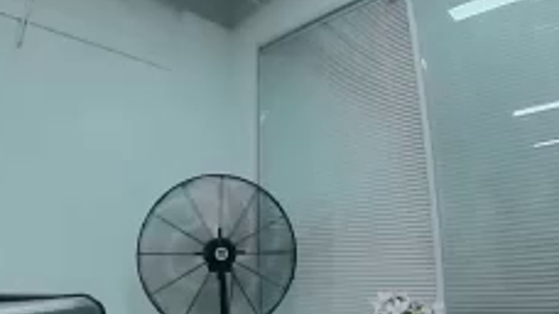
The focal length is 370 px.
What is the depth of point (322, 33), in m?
2.103
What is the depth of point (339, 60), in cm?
198.9
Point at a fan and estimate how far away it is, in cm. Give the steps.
Location: (216, 244)
Edge pixels: (160, 199), (271, 310)
Size in the image = √((271 − 160)² + (310 − 199)²) = 157 px
Actual size ≈ 77.5 cm
Distance from the camera = focal length × actual size / size in the image = 370 × 77.5 / 157 = 182.6 cm
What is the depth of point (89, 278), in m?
1.541
